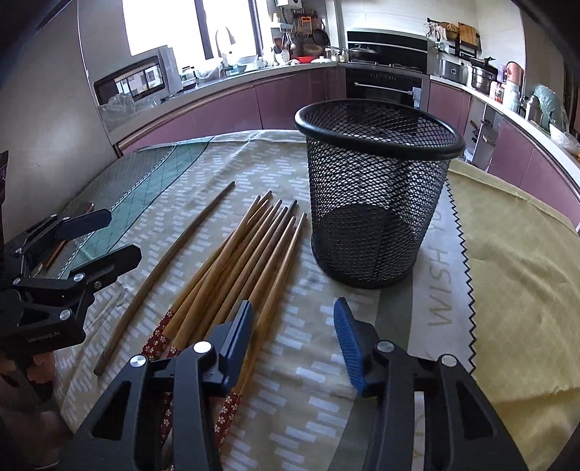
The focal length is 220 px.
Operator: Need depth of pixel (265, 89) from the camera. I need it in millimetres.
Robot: 957 mm
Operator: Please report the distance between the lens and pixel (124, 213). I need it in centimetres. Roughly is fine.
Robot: 24 cm
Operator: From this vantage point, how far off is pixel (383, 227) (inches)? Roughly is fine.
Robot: 4 in
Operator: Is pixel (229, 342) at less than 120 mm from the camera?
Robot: Yes
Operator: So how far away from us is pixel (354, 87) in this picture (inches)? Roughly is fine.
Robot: 67 in
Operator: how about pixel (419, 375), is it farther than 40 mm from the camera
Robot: Yes
